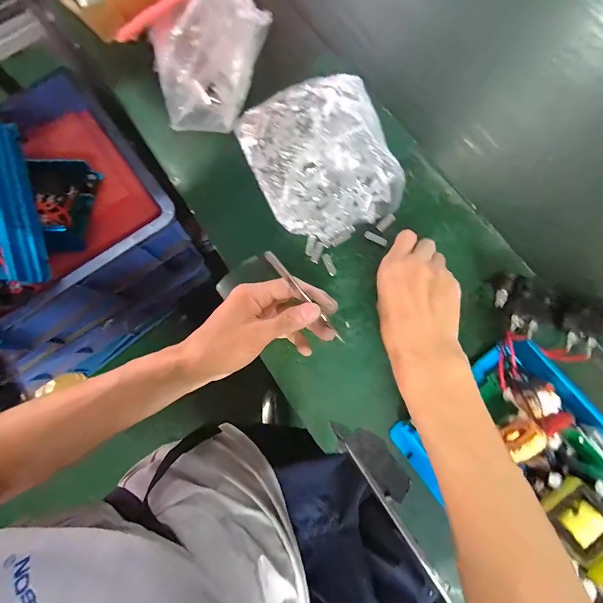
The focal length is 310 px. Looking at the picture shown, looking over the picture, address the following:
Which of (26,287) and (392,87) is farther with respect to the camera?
(392,87)

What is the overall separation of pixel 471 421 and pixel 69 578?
0.987 feet

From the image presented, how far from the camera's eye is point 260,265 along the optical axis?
379 millimetres

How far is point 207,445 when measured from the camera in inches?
16.27

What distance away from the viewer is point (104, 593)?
0.23m

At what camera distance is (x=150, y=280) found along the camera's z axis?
677 mm

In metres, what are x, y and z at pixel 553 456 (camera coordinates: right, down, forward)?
(0.236, 0.145, 0.294)

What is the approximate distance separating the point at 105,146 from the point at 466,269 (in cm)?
73.1

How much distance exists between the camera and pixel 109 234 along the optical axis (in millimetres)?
596

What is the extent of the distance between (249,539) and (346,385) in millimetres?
227

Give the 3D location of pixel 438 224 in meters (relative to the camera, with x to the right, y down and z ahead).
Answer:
(0.158, -0.089, 0.364)

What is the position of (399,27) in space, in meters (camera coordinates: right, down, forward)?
(0.308, -0.859, 0.985)

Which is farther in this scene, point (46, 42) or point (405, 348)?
point (46, 42)

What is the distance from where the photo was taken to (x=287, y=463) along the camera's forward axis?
46.0 centimetres

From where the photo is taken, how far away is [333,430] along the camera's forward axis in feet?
1.10

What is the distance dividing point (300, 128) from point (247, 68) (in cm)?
10.3

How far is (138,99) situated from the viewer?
1.383ft

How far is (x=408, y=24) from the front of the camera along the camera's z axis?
38.32 inches

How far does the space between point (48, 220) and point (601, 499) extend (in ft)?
2.60

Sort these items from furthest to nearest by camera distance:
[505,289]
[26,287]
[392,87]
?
[392,87] → [26,287] → [505,289]

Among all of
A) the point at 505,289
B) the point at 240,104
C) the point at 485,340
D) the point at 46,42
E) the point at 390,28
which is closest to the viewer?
the point at 505,289

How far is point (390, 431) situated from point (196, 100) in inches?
16.61

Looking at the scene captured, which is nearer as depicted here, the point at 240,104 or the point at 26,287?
the point at 240,104
